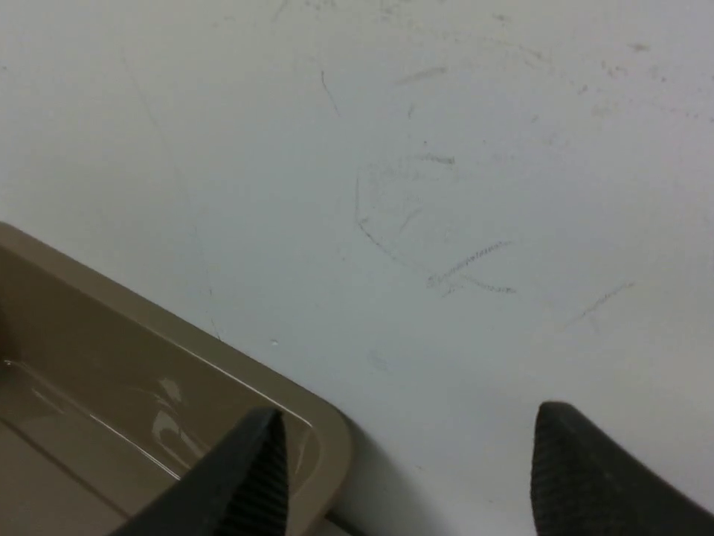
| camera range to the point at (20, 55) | 11.9 in |
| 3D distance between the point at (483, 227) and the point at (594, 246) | 1.3 in |
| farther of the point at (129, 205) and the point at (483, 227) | the point at (129, 205) |
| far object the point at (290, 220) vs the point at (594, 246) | the point at (290, 220) |
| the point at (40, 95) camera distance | 12.3 in |
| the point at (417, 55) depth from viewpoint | 7.1 in |
